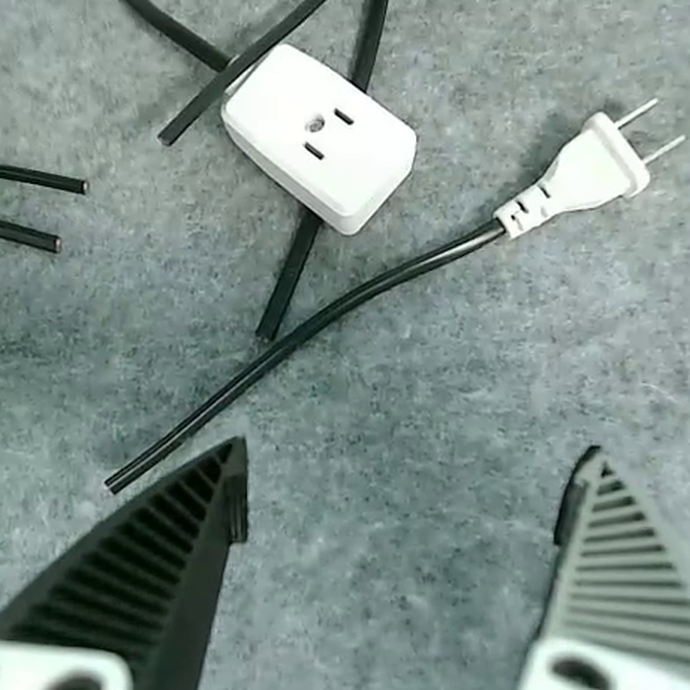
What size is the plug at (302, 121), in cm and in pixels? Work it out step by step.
True size ≈ 5.0 cm
Edges: (246, 76), (391, 193)
Size in the image = sqrt((391 - 246)^2 + (193 - 76)^2) = 186 px
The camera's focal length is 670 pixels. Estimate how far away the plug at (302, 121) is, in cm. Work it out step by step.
Distance = focal length * true size / size in the image = 670 * 5.0 / 186 = 18.0 cm
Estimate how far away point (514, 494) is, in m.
0.182
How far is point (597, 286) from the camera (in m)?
0.188
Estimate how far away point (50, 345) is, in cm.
19.9
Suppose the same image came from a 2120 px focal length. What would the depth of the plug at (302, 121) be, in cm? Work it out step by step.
Distance = focal length * true size / size in the image = 2120 * 5.0 / 186 = 57.0 cm
